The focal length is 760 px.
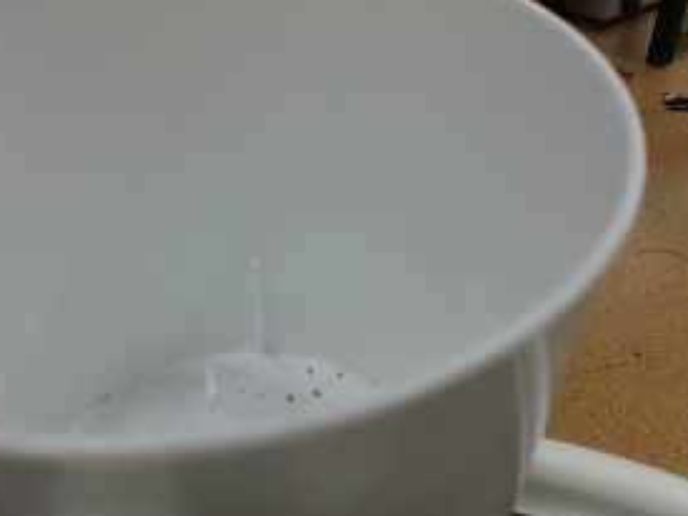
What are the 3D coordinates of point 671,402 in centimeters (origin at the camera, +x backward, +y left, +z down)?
(-43.9, -18.5, 8.1)

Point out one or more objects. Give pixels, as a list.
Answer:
- white cup (251, 229)

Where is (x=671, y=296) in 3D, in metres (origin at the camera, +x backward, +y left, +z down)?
(-0.514, -0.217, 0.026)

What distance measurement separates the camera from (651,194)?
0.619 metres

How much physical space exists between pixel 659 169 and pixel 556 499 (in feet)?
1.764

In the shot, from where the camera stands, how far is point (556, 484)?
17.6cm

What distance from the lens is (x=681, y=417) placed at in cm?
42.9

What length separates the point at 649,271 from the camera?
21.13 inches

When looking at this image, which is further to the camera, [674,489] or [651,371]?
[651,371]

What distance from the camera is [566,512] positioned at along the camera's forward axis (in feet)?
0.578

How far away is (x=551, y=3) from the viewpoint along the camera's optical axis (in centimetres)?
96.0

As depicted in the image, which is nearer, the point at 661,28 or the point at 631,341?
the point at 631,341

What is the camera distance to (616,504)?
0.173 meters

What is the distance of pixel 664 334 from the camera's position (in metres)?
0.485

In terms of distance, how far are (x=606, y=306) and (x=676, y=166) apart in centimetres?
21.2

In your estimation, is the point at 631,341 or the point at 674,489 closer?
the point at 674,489

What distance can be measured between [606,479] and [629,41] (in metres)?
0.819

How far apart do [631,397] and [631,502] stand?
11.46 inches
